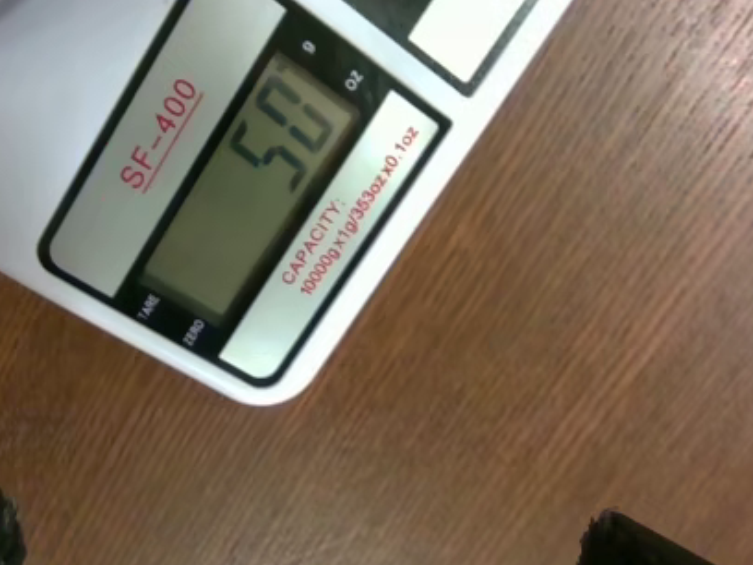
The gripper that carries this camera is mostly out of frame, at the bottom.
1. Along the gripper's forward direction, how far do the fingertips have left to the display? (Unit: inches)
1.9
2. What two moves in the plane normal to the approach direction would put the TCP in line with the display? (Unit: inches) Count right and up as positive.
(-0.3, +1.9)
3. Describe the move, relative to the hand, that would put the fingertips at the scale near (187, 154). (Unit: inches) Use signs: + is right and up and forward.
(-0.9, +2.0, +1.9)
